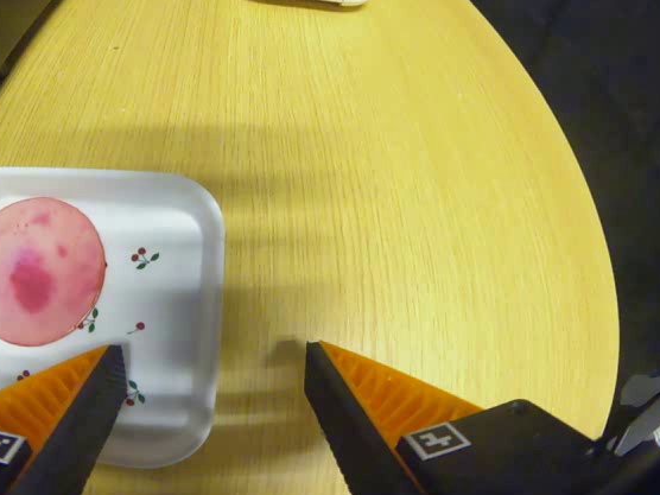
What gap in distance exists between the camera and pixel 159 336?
0.529 ft

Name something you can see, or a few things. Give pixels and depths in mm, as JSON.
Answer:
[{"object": "counter", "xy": [376, 144], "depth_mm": 227}, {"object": "plate", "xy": [181, 227], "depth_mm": 181}, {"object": "round food", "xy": [33, 270], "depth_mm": 153}]

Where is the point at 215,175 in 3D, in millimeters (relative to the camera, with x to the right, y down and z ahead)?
(-60, -44, 197)

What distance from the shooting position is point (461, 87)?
0.267 meters

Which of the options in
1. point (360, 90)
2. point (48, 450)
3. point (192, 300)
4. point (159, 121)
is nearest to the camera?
point (48, 450)

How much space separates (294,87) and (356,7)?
14.3cm

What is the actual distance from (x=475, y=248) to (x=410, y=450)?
15.8cm

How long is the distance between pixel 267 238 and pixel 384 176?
0.080 meters

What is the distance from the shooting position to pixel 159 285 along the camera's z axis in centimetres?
16.9

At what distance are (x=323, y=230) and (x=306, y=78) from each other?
0.124 m

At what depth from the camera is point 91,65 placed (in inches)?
8.15

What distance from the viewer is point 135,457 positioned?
135 millimetres

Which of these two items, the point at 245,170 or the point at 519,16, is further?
the point at 519,16

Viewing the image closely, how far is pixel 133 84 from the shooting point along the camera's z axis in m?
0.208

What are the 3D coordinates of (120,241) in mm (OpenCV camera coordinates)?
(-102, -1, 171)

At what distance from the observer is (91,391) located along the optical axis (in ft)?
0.339

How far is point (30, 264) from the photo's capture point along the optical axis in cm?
15.3

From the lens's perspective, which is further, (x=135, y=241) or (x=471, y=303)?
(x=471, y=303)
